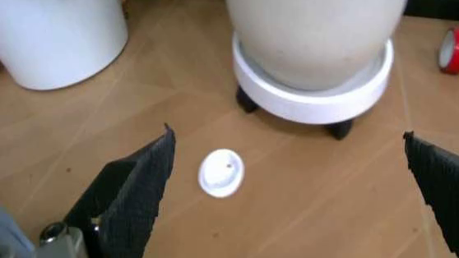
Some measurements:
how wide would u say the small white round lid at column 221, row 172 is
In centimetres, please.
9.5 centimetres or so.

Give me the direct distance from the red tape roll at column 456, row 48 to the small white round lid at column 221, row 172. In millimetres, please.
Around 662 millimetres, point to point.

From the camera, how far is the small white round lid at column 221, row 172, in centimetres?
I'd estimate 57.9 centimetres.

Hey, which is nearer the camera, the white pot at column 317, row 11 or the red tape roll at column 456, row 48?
The white pot is the nearer one.

